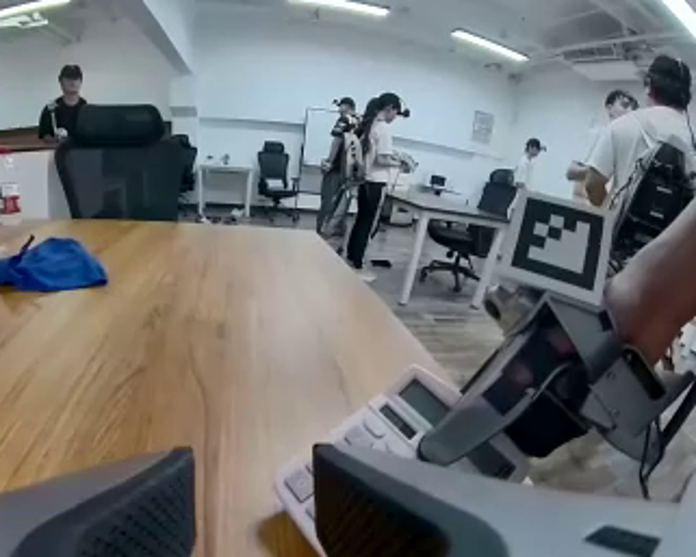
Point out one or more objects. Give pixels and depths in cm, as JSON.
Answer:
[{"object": "crumpled blue cloth", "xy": [46, 267], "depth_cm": 37.9}]

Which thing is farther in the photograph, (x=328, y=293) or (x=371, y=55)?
(x=371, y=55)

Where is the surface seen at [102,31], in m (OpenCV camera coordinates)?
(-3.079, -3.559, 3.046)

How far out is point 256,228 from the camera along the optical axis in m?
0.93

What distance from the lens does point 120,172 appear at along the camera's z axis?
1.03 meters

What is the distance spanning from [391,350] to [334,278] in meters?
0.25

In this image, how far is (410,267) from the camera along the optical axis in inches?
96.60

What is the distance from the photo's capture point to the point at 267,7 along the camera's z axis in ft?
12.22

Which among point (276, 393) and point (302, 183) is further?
point (302, 183)

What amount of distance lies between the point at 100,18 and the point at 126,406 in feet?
18.18

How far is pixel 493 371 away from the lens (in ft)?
0.65

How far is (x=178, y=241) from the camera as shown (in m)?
0.69

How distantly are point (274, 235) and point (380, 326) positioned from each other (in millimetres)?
525

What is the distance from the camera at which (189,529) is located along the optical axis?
0.280 feet

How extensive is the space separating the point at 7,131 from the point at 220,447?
5.94 metres

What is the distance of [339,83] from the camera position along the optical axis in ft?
14.85

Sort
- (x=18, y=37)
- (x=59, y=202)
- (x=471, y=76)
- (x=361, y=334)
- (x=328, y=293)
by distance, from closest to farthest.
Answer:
(x=361, y=334), (x=328, y=293), (x=59, y=202), (x=18, y=37), (x=471, y=76)

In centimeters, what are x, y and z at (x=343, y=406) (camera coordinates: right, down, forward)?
(-0.1, 12.1, 30.3)
